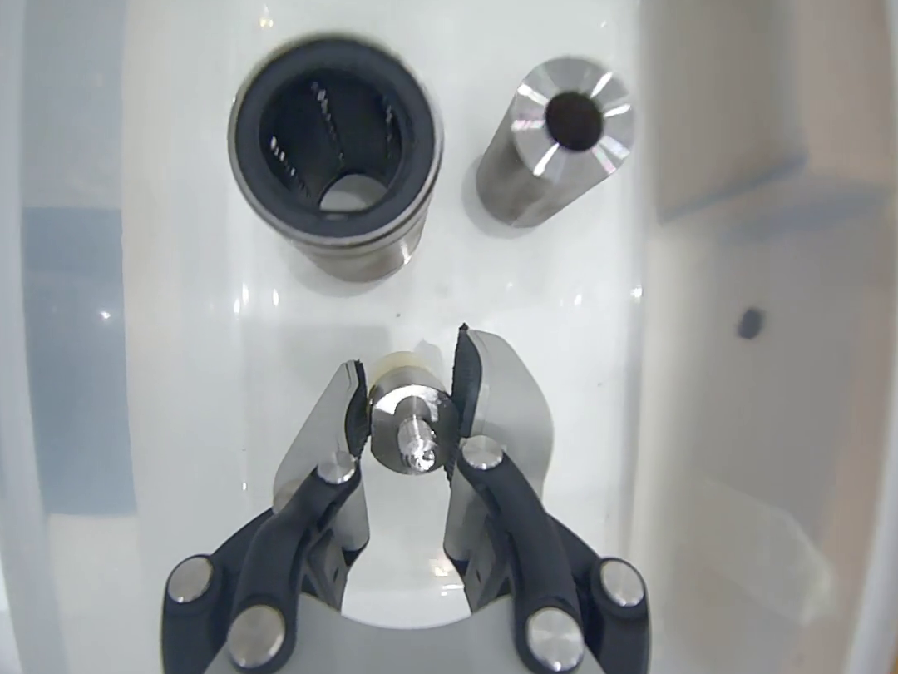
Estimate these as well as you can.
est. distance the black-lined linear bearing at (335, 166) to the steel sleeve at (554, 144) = 0.077 meters
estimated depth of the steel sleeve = 0.114 meters
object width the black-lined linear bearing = 0.050 meters
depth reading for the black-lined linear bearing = 0.145 meters
